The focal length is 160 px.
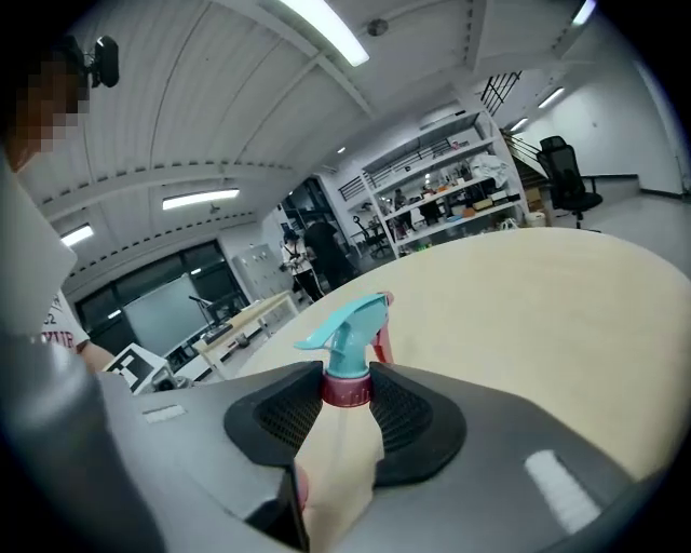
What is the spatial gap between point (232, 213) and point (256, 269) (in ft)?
5.077

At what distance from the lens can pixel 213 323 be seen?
2.942m

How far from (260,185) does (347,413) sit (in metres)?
3.880

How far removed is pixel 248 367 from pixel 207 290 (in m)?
3.925

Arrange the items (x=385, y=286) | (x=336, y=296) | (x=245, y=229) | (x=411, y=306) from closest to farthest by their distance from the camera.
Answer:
(x=411, y=306) → (x=385, y=286) → (x=336, y=296) → (x=245, y=229)

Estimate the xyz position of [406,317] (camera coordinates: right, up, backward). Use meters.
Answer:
(0.119, -0.072, -0.308)

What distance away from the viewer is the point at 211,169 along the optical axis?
1.610 meters

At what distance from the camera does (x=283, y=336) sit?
0.502m

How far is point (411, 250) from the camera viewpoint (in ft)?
7.853

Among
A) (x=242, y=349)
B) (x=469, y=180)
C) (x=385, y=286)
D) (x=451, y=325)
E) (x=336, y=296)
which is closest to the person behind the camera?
(x=451, y=325)

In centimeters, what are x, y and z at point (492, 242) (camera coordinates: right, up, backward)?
(44.6, 11.6, -39.2)

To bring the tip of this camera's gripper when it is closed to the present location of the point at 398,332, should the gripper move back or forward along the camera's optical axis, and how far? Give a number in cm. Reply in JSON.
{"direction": "forward", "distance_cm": 17.1}

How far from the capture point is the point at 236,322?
1.240 metres

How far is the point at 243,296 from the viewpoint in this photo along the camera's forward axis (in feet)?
12.206

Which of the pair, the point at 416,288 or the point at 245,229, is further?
the point at 245,229

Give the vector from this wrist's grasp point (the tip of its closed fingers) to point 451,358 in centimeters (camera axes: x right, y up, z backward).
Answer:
(13.9, -4.4, -6.6)

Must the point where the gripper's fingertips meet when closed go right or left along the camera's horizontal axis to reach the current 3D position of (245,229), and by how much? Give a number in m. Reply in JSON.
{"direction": "left", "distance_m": 2.644}

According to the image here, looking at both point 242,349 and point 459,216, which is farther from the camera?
point 242,349

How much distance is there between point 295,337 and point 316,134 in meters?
3.198

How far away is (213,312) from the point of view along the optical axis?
9.803 feet

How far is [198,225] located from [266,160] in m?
2.128

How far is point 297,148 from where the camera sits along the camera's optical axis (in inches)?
93.02

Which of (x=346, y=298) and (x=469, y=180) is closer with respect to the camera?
(x=346, y=298)

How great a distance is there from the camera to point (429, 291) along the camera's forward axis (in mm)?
353

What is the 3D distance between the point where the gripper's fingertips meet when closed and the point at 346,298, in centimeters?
47.3

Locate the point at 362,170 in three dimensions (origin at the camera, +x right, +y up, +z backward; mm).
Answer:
(230, 1618, -2116)

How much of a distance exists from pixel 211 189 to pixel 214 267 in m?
1.946
